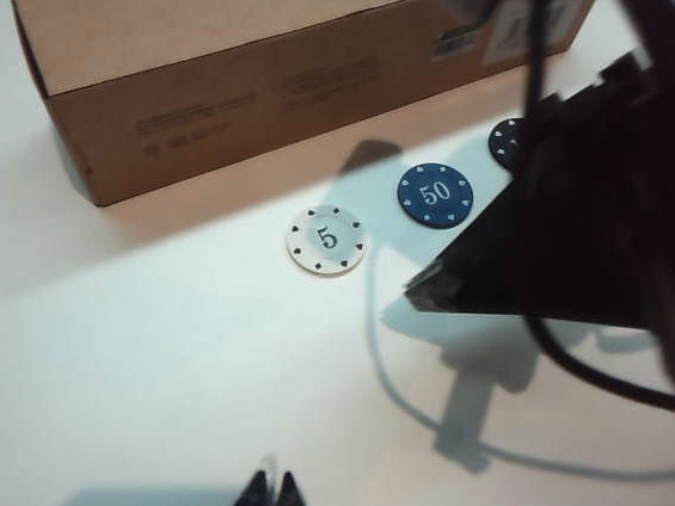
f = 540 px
Seen from the camera, in which direction would pushing the white chip at pixel 326,240 sideways first bring it nearer to the black chip at pixel 508,140: right or left?
right

Treated as a south-up map, would the black chip at pixel 508,140 lie to the south of the white chip at pixel 326,240?
yes

Which sideways nudge to the white chip at pixel 326,240 is the risky one with the black chip at pixel 508,140 nearby, right or left from the camera's view?
right

Suppose the image is a map with north at the top. Is the black chip at pixel 508,140 north of the white chip at pixel 326,240?
yes

